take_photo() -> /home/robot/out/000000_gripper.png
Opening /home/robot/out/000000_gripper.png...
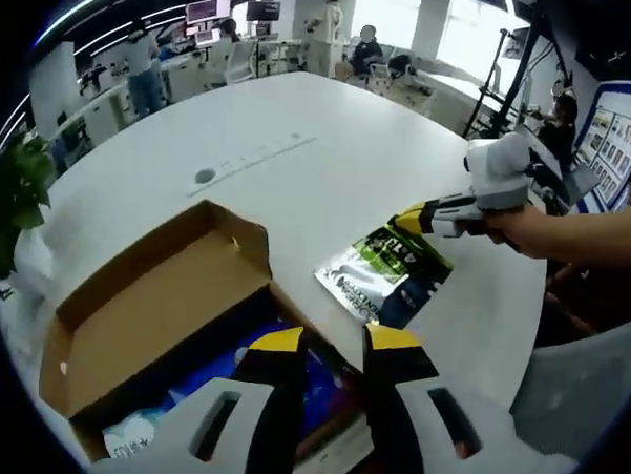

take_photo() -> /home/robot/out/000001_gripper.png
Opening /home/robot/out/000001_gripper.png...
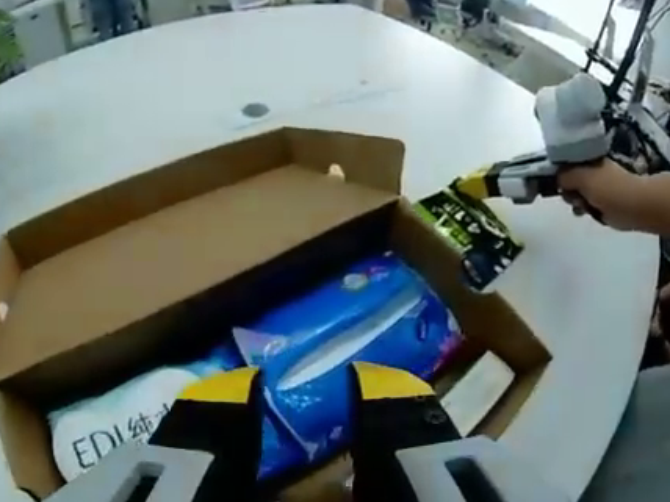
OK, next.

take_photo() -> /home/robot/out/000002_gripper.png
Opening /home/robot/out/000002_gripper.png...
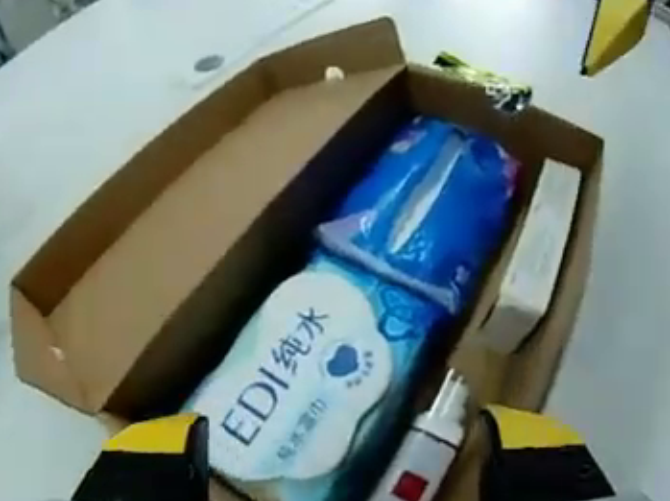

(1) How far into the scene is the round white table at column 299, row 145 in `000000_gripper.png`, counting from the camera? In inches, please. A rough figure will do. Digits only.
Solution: 17
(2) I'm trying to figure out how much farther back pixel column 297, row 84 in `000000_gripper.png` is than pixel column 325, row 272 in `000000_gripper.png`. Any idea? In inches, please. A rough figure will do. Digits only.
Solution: 18
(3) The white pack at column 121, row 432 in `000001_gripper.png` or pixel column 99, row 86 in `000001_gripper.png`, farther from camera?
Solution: pixel column 99, row 86 in `000001_gripper.png`
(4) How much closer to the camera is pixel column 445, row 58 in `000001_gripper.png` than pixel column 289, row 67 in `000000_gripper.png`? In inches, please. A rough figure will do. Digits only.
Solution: 89
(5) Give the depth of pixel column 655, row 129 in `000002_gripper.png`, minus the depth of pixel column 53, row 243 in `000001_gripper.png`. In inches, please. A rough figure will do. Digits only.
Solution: 6
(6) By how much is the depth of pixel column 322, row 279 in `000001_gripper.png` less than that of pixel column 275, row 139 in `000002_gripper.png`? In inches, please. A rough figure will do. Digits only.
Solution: 2
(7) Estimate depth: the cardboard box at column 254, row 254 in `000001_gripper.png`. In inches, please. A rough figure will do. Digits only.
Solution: 7
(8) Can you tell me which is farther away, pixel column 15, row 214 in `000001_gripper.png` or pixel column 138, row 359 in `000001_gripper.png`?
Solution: pixel column 15, row 214 in `000001_gripper.png`
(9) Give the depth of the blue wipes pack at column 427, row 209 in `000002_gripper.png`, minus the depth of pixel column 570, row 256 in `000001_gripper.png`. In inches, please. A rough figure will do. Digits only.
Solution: -4
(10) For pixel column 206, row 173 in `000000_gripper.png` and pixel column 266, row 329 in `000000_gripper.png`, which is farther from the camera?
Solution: pixel column 206, row 173 in `000000_gripper.png`
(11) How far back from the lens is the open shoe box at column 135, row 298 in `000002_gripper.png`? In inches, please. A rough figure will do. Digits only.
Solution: 8
